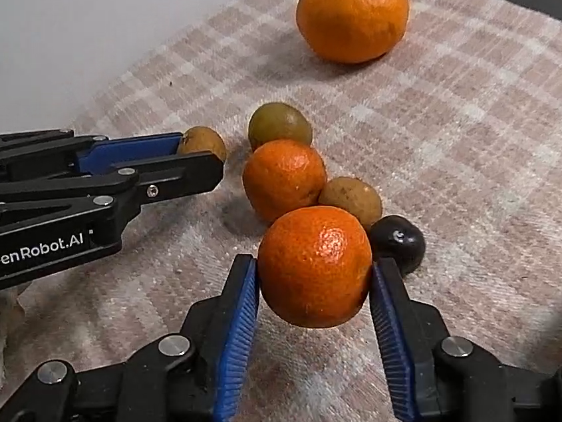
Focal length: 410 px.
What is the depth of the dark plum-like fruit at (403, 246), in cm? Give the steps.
Real size ≈ 2.5 cm
Edge pixels: (372, 224), (422, 260)
Size in pixels = √((422 - 372)² + (260 - 224)²) = 62 px
Distance = focal length × real size / size in pixels = 410 × 2.5 / 62 = 16.5 cm
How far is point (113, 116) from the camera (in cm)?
28.3
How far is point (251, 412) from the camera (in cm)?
13.6
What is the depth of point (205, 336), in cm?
8.3
